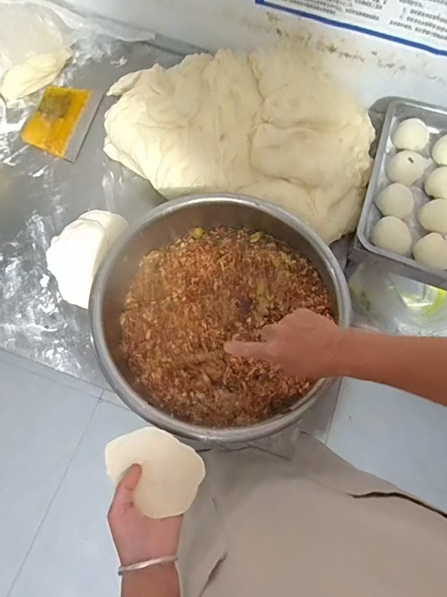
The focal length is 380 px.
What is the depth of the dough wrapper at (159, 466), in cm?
47.7
